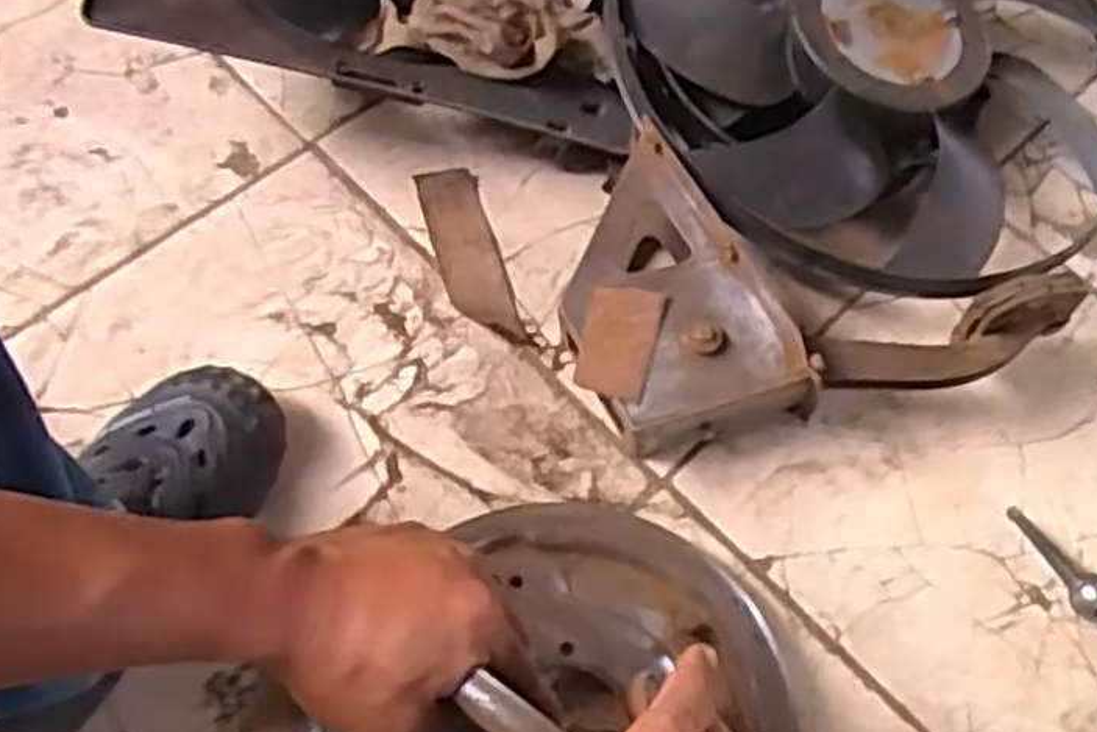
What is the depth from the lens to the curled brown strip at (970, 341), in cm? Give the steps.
Edges: (816, 372), (1087, 295)
Real span parallel to the image plane ~ 20.8 cm
Apparent span = sqrt((1087 - 816)**2 + (372 - 295)**2) = 282 px
Focal length ~ 1120 px
Distance = focal length * real span / apparent span = 1120 * 20.8 / 282 = 82.6 cm
